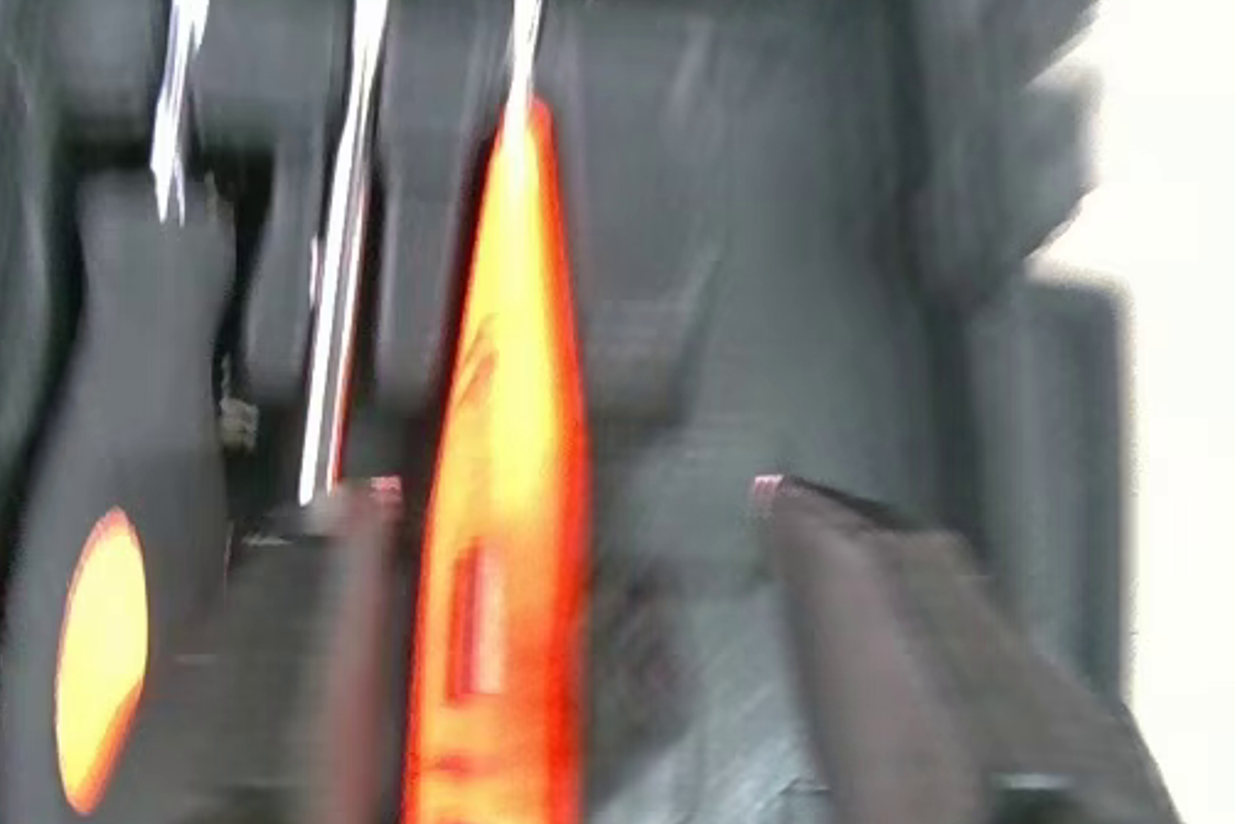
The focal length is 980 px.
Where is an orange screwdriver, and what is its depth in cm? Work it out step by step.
Pixel: (495, 581)
Edge pixels: (435, 489), (587, 496)
Apparent span = √((587 - 435)² + (496 - 489)²) = 152 px
Physical span ≈ 1.9 cm
Depth = focal length · physical span / apparent span = 980 · 1.9 / 152 = 12.2 cm
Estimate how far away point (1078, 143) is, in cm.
12.9
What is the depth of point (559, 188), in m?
0.125
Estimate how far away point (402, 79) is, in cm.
12.6
